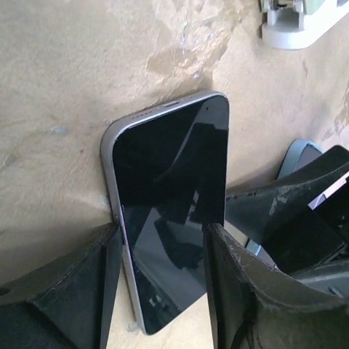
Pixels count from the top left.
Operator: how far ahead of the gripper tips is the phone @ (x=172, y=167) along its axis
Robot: 0.8 inches.
